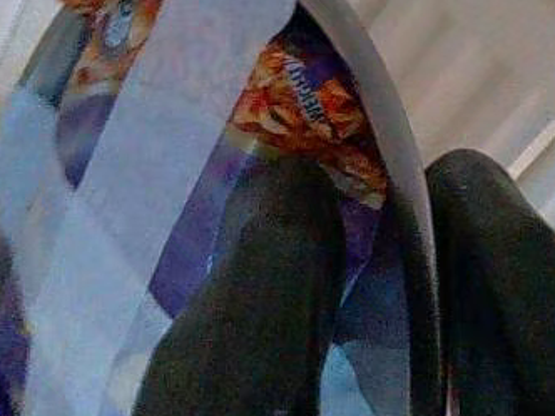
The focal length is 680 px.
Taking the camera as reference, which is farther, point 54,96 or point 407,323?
point 54,96

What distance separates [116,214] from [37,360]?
37 millimetres

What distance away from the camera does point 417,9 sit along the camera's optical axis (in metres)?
0.271

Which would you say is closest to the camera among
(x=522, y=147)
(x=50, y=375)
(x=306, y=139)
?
(x=306, y=139)

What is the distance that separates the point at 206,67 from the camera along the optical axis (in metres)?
0.111

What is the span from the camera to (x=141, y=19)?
0.128 meters

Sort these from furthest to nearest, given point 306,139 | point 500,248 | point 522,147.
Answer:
point 522,147 → point 306,139 → point 500,248

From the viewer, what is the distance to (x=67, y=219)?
131mm

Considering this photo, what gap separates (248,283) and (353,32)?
0.046m

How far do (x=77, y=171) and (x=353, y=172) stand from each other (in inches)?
2.48

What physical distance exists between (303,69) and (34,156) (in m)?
0.080

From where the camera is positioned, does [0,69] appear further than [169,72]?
Yes

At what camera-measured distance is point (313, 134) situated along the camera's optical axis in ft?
0.323

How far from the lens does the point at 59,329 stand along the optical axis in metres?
0.131

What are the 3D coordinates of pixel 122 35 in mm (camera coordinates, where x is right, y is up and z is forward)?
(-30, 34, 131)

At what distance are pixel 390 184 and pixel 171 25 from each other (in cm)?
5.3

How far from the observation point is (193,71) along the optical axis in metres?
0.112

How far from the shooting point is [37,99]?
6.39 inches

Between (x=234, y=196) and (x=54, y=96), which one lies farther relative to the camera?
(x=54, y=96)

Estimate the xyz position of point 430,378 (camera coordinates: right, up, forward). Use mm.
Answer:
(18, -20, 81)

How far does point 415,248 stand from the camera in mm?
82

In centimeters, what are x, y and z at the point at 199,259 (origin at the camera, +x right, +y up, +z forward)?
(-1.2, -0.8, 11.0)
